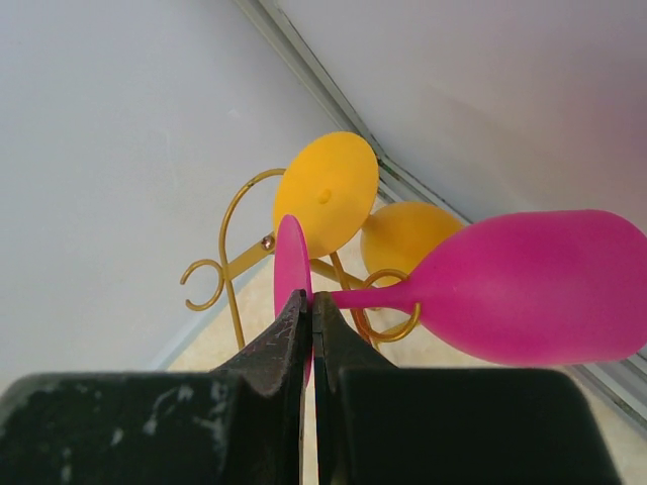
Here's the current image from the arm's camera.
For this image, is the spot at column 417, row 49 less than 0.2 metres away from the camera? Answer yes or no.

No

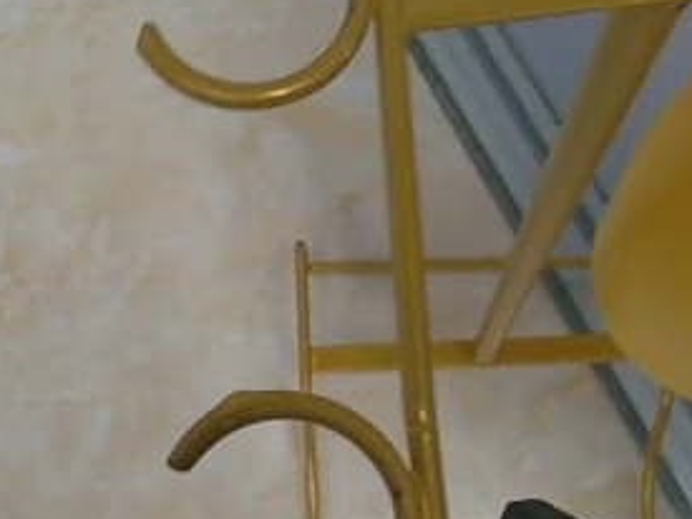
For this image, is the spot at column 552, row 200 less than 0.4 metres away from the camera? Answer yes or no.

Yes

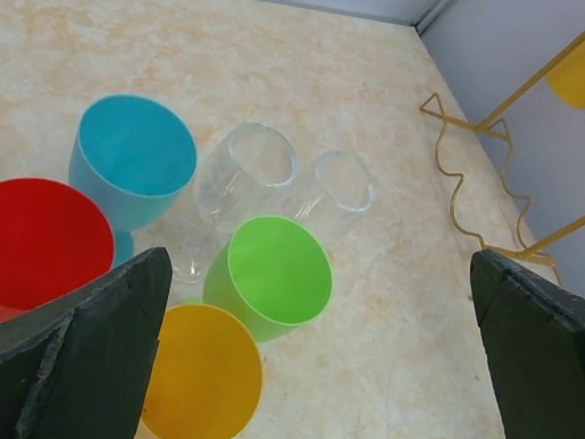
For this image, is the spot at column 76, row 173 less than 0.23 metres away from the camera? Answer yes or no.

No

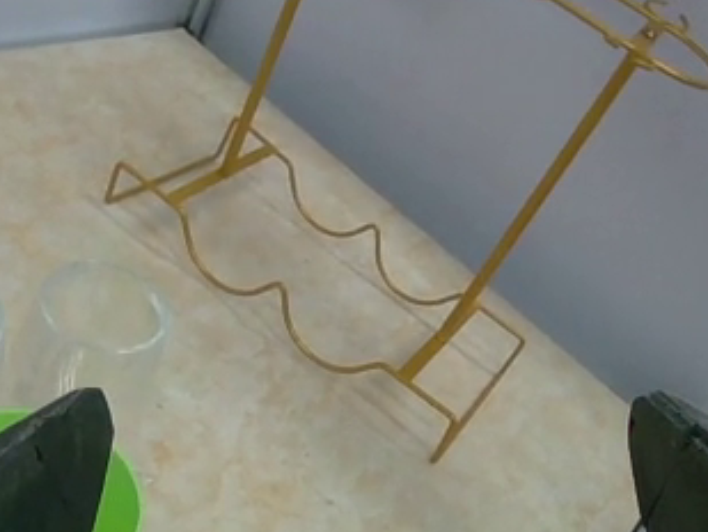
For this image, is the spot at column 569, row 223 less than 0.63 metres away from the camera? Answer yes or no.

No

